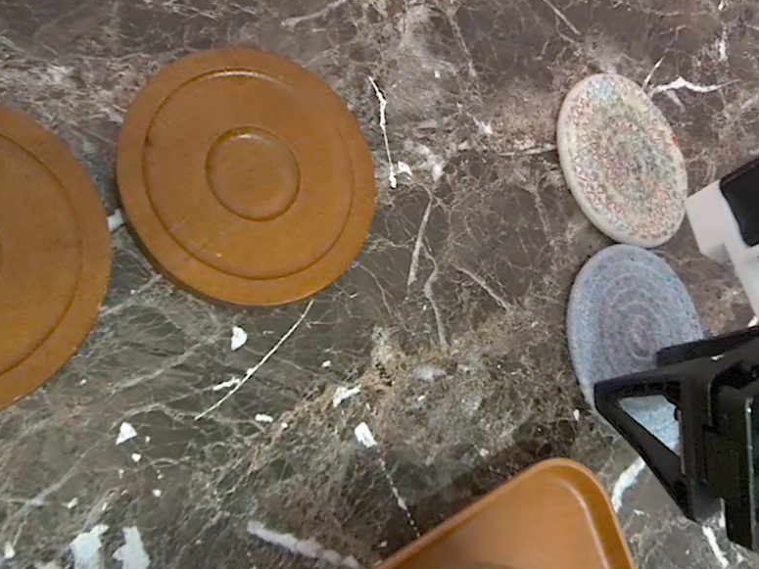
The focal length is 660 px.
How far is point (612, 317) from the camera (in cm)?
37.6
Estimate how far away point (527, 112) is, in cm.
38.5
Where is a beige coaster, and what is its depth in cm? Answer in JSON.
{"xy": [620, 173], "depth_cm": 40.4}
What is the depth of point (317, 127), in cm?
30.4
